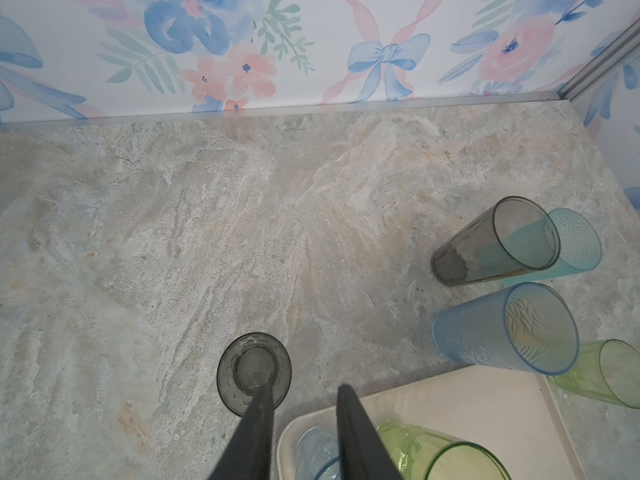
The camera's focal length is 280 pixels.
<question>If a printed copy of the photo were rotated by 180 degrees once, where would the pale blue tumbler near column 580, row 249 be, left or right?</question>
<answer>left</answer>
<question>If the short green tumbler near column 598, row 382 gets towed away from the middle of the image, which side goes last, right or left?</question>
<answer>left</answer>
